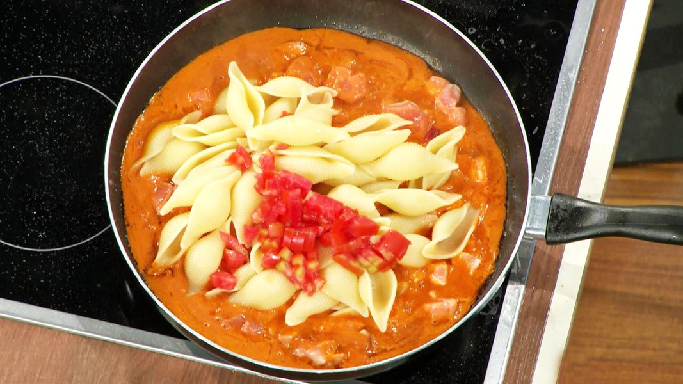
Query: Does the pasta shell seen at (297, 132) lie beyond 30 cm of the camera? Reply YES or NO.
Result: YES.
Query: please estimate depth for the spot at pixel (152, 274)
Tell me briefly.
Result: 59.1 cm from the camera.
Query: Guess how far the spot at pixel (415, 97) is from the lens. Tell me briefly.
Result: Looks like 63.5 cm.
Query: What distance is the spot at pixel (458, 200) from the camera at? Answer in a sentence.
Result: The camera is 61.4 cm from the spot at pixel (458, 200).
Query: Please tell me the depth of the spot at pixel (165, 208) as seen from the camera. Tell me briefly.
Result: About 59.1 cm.
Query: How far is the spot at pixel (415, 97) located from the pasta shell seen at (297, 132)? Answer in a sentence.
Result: It comes to 9.0 cm.
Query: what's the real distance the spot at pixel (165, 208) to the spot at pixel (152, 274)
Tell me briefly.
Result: Approximately 4.2 cm.
